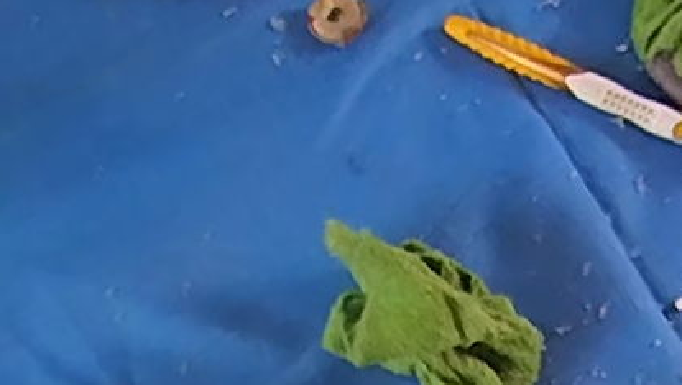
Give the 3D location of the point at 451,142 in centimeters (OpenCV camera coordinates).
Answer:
(4.6, -2.1, 38.8)

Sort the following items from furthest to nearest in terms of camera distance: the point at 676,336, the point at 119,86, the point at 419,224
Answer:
the point at 119,86 → the point at 419,224 → the point at 676,336

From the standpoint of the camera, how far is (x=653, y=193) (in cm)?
36.9

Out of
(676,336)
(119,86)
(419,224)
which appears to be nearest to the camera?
(676,336)

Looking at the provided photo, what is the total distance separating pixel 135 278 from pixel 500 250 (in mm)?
138

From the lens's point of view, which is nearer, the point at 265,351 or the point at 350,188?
the point at 265,351

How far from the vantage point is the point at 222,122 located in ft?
1.283

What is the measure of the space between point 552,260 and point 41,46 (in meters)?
0.242

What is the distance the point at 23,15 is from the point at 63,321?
16.3cm

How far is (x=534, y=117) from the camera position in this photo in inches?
15.40

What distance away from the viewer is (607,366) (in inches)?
12.76

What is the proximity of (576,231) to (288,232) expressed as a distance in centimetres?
11.2

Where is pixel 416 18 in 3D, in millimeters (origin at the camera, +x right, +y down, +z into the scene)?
(34, -78, 422)

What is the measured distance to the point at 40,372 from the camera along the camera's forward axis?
0.331 meters

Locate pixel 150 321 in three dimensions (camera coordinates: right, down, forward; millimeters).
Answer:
(-69, 47, 341)

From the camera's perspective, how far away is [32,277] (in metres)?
0.344

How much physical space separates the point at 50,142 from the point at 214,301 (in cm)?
10.3

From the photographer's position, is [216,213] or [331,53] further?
[331,53]

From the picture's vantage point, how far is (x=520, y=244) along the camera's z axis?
0.359 metres

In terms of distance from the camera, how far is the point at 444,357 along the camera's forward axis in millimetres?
299

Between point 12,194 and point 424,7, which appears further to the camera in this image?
point 424,7

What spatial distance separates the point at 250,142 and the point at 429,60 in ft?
0.291

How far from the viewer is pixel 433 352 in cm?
29.8
